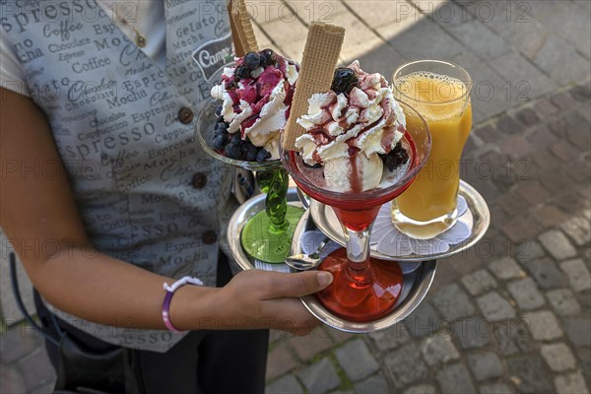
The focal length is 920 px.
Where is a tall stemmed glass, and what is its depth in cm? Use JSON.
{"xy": [357, 222], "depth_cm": 73.0}
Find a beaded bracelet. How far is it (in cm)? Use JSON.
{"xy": [169, 298], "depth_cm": 76.9}
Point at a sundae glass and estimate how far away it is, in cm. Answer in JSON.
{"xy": [359, 180], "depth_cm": 67.7}
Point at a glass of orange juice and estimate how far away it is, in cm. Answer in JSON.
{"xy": [445, 151], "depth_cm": 77.3}
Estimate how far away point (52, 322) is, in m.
0.865
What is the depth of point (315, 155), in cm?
67.6
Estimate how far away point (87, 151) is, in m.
0.751
